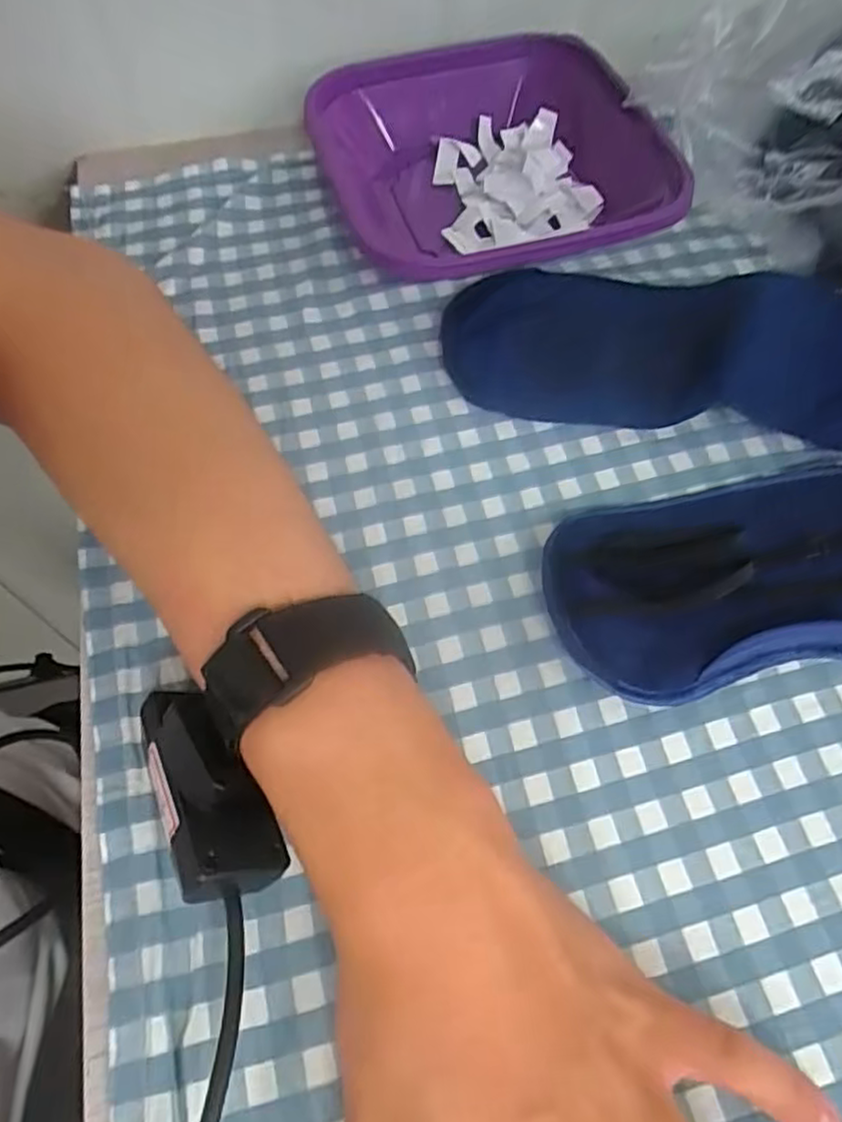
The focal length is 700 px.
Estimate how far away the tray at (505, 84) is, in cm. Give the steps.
Opposite edges: (330, 192), (658, 125)
Real span ≈ 19.6 cm
Span in the image = √((658 - 330)² + (192 - 125)²) = 335 px
Depth = focal length · real span / span in the image = 700 · 19.6 / 335 = 41.0 cm
